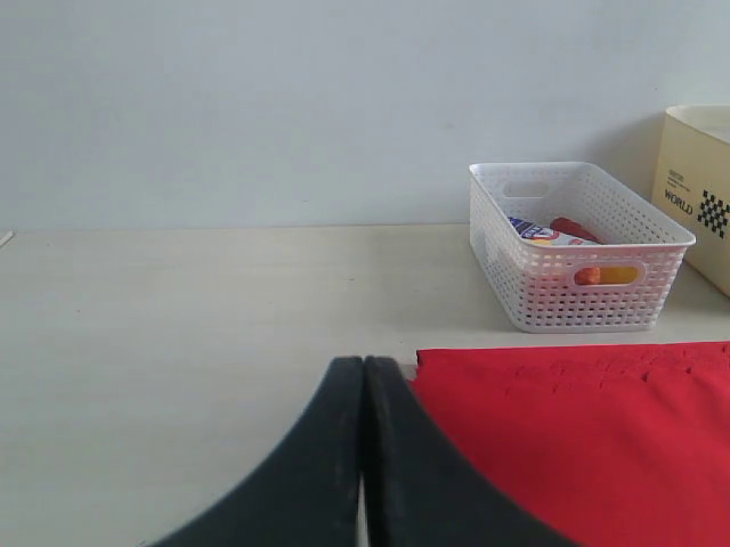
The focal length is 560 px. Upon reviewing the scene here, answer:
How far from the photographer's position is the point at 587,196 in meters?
0.616

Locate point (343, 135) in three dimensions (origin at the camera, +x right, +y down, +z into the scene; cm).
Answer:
(-2.1, -12.6, 62.6)

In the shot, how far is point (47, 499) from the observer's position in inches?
13.26

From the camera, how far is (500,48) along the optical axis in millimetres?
589

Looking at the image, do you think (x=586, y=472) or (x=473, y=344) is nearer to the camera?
(x=586, y=472)

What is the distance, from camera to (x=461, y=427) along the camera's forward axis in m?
0.374

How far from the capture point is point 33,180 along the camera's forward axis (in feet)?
2.077

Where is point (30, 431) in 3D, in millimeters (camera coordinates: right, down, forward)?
(-226, 124, 385)

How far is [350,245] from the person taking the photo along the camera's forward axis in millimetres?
637

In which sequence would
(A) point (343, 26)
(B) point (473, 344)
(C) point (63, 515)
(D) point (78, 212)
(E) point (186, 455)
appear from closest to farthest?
(C) point (63, 515) < (E) point (186, 455) < (B) point (473, 344) < (A) point (343, 26) < (D) point (78, 212)

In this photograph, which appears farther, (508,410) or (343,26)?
(343,26)

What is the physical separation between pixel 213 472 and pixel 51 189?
43.6cm

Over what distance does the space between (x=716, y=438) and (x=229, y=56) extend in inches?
20.88

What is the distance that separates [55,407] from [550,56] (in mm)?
557

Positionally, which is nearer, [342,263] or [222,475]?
[222,475]

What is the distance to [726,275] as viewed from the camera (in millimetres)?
536

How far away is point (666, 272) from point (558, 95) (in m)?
0.249

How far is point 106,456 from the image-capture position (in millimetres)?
366

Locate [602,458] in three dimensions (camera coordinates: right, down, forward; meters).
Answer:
(0.150, 0.131, 0.354)

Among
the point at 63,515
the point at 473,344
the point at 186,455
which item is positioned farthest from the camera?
the point at 473,344

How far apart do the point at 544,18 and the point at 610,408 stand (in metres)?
0.392

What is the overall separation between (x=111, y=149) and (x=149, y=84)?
0.089 metres

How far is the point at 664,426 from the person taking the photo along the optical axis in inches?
14.93
